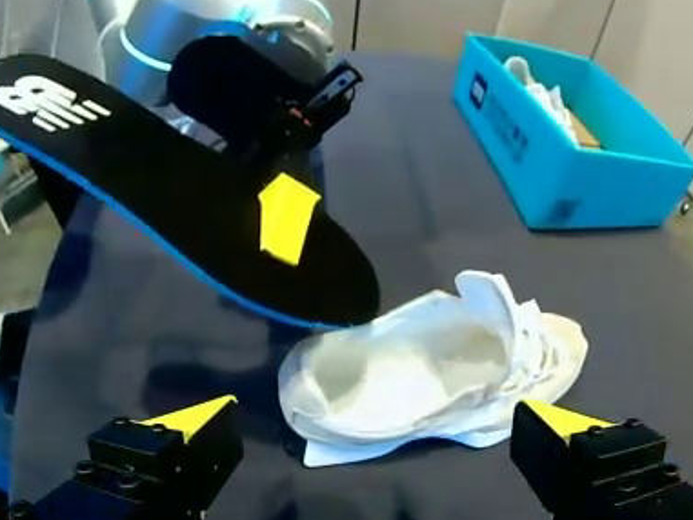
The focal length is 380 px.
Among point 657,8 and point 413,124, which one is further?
point 657,8

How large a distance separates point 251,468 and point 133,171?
10.13 inches

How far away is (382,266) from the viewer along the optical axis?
423 millimetres

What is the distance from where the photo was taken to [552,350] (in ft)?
0.923

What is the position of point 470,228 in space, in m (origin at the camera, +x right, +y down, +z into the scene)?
(0.156, -0.041, 0.467)

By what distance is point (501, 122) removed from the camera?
0.513m

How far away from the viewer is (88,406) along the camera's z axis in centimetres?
29.9

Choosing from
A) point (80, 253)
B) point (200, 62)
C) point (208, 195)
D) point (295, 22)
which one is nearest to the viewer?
point (208, 195)

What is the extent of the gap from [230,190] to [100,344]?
0.955ft

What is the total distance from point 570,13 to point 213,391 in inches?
86.82

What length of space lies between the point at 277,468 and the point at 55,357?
0.907ft

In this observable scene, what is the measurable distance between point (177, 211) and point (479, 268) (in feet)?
1.186

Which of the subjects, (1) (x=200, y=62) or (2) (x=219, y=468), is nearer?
(2) (x=219, y=468)

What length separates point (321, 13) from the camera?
0.975ft

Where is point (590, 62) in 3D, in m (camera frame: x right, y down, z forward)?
(0.494, -0.416, 0.599)

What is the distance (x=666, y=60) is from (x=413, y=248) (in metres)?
2.299

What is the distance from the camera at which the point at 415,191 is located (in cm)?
50.3

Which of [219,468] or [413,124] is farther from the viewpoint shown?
[413,124]

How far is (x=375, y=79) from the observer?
0.717 meters

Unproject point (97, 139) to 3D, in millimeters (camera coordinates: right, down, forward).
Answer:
(-107, -51, 133)

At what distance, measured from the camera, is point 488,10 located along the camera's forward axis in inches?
56.26

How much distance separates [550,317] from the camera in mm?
319

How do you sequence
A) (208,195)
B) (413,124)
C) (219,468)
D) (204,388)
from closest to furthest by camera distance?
(219,468) < (208,195) < (204,388) < (413,124)
